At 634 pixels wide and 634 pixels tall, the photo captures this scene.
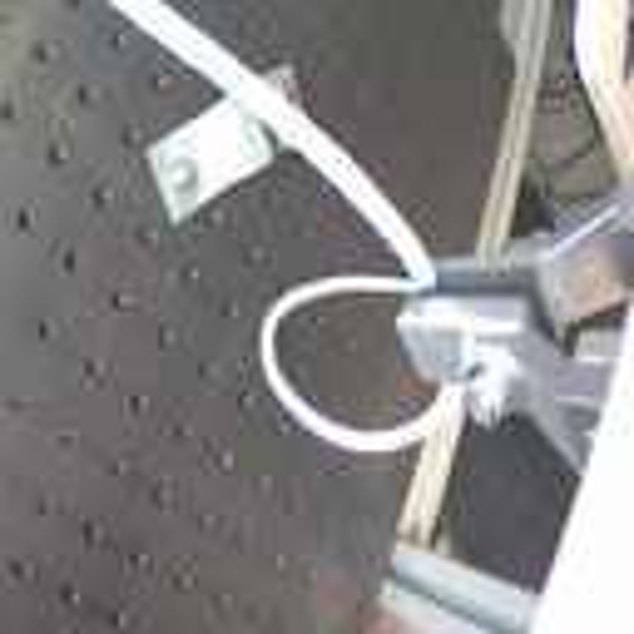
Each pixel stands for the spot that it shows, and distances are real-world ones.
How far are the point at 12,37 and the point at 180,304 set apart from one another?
0.120 meters

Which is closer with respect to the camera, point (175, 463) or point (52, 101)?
point (52, 101)

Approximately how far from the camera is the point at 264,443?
0.269m

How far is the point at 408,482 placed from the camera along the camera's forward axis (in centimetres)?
33.8

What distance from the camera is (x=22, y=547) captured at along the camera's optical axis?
193 mm

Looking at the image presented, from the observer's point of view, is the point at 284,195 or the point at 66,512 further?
the point at 284,195

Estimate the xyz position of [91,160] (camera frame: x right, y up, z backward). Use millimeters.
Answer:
(-97, 51, -211)

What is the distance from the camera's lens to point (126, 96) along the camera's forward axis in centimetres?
22.0

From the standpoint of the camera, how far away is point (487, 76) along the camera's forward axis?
39.4cm

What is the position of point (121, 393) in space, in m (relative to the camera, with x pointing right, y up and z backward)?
(-0.086, -0.026, -0.222)

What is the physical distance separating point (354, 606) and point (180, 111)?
9.54 inches

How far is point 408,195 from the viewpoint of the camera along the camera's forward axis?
0.334m

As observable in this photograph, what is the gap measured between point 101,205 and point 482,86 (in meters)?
0.306

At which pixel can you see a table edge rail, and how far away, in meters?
(482,225), 0.395 meters

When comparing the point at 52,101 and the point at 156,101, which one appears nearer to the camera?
the point at 52,101

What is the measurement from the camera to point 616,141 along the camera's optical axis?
0.566 metres

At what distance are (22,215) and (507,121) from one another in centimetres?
38.4

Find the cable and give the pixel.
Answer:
[269, 359]

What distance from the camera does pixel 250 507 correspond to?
26.4 centimetres
